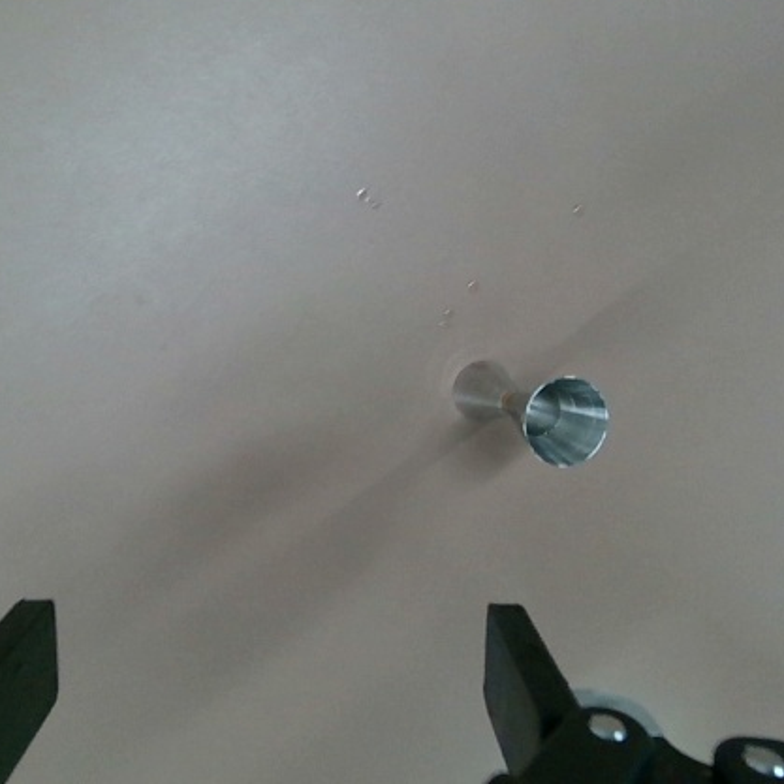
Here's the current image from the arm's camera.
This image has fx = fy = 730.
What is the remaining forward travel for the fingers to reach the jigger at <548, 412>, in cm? 22.7 centimetres
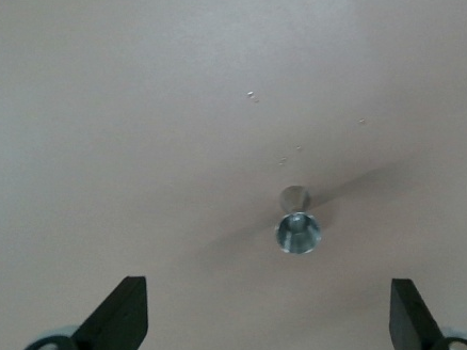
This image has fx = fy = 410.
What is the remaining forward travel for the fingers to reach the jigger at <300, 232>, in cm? 28.0 centimetres
